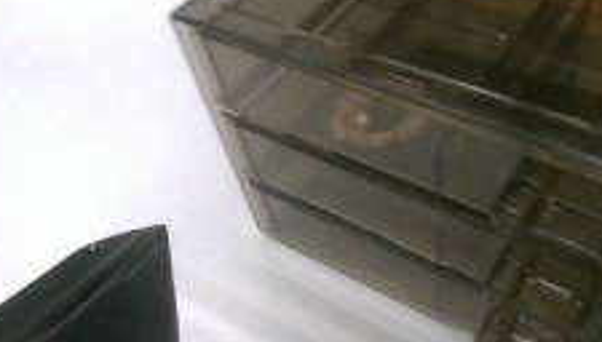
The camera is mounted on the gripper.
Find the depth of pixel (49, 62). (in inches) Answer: 13.7 in
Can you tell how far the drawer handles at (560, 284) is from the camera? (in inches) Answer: 5.5 in
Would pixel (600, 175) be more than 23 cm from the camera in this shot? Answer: no
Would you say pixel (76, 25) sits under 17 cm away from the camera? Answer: no
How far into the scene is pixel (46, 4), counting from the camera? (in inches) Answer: 15.4 in
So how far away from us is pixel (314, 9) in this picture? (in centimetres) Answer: 19.9 cm
